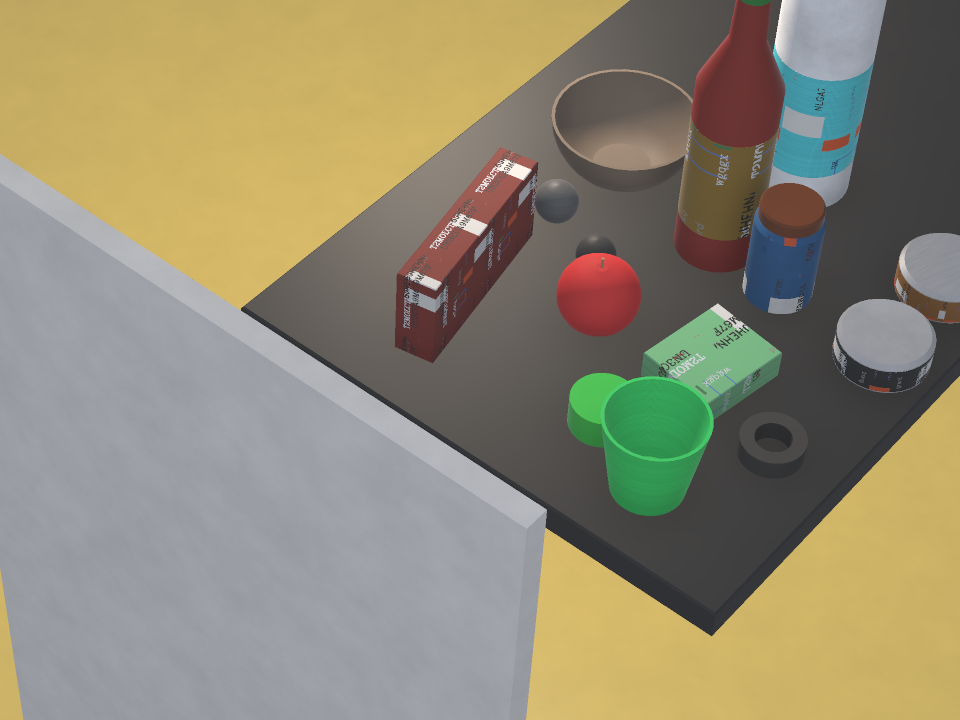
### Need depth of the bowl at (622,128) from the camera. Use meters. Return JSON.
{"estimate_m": 2.36}

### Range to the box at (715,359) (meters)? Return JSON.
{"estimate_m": 2.14}

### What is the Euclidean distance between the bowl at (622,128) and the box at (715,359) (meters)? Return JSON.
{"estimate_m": 0.31}

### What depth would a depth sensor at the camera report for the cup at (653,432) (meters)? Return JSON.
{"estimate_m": 2.08}

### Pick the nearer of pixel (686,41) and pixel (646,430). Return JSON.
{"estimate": "pixel (646,430)"}

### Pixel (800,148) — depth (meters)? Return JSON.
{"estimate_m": 2.26}

